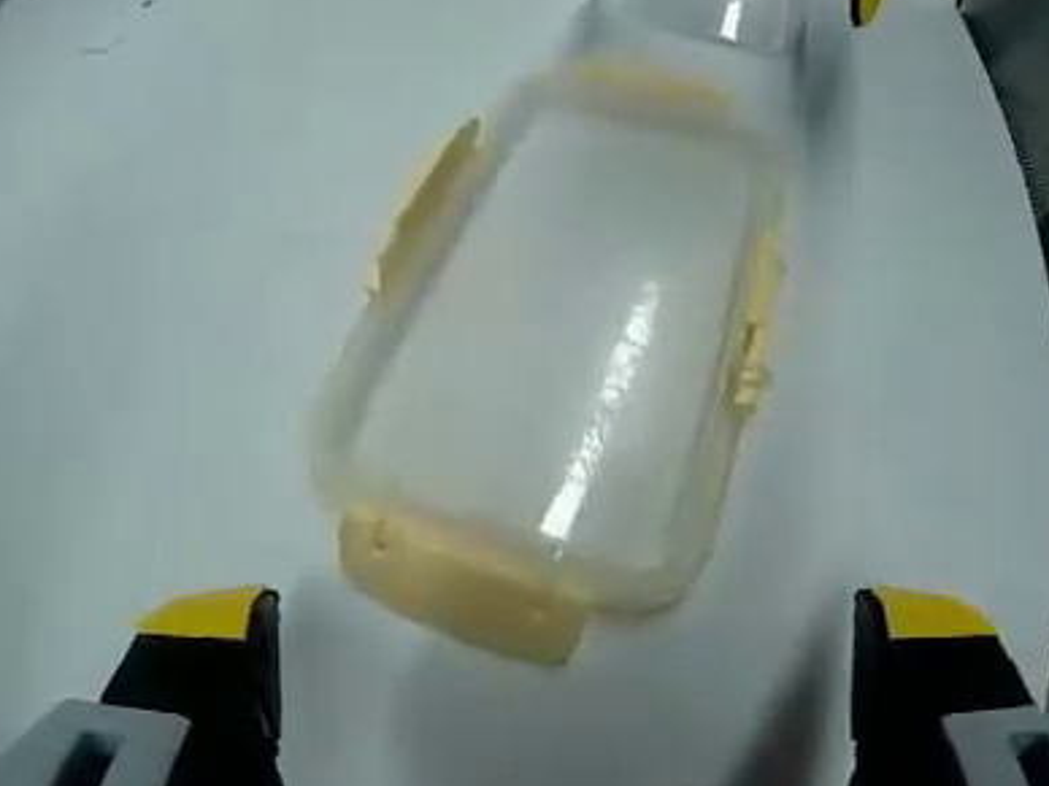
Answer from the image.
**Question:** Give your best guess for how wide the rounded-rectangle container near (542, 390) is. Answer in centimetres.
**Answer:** 11.9cm

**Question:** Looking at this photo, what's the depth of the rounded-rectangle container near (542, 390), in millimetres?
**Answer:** 158mm

